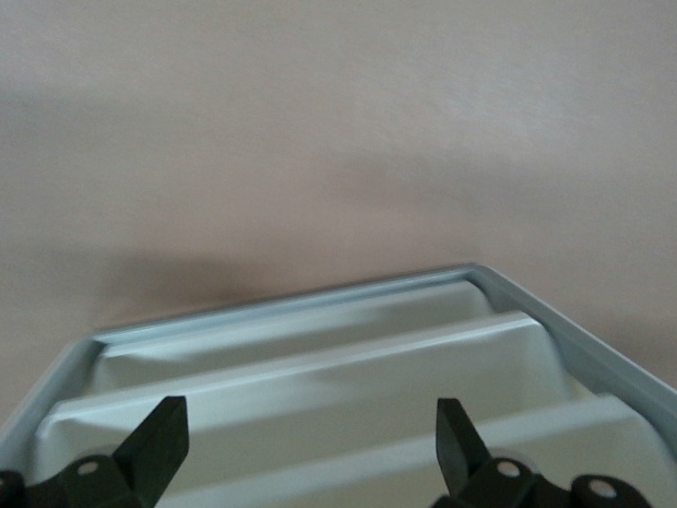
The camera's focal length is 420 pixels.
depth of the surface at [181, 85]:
0.240m.
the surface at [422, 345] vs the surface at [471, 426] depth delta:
0.095m.
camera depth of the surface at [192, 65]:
0.238m.
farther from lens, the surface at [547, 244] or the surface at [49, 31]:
The surface at [547, 244].
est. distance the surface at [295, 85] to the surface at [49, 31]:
0.130m.
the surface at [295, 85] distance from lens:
0.251m.
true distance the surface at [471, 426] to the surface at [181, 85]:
0.227m.
